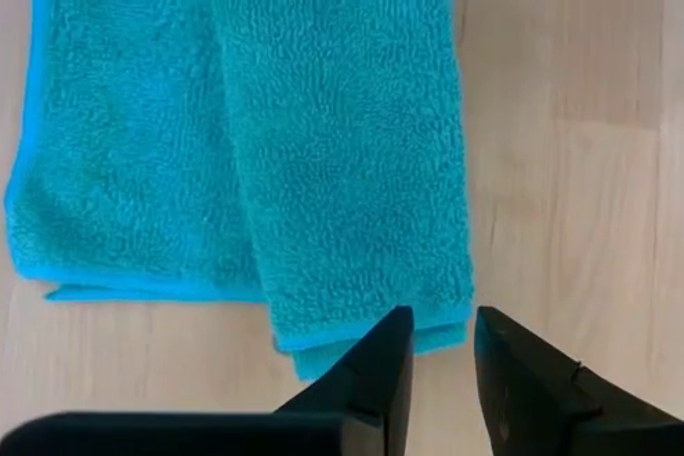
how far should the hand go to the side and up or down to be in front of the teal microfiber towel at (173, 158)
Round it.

9 centimetres left and 3 centimetres up in the gripper's own frame.

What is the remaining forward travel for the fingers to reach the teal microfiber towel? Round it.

The teal microfiber towel is 6 centimetres ahead.

